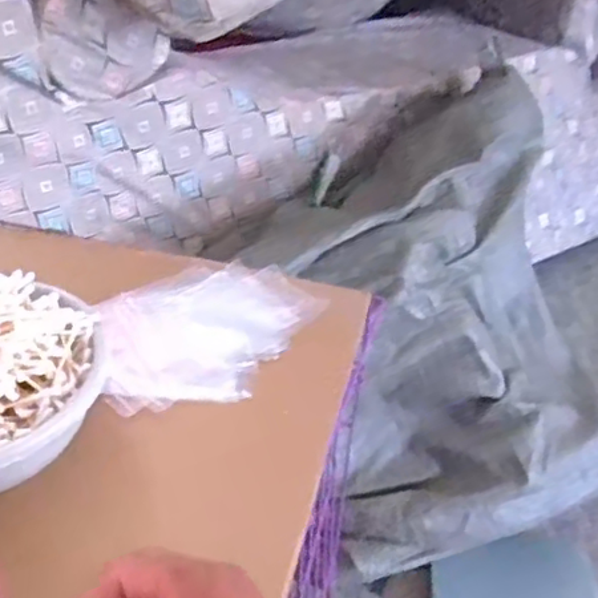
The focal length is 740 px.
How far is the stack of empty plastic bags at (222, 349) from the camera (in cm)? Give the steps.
Edge pixels: (97, 333), (324, 302)
Actual span: about 17.8 cm
Span in pixels = sqrt((324 - 97)^2 + (333 - 302)^2) = 229 px
Depth = focal length * actual span / span in pixels = 740 * 17.8 / 229 = 57.5 cm
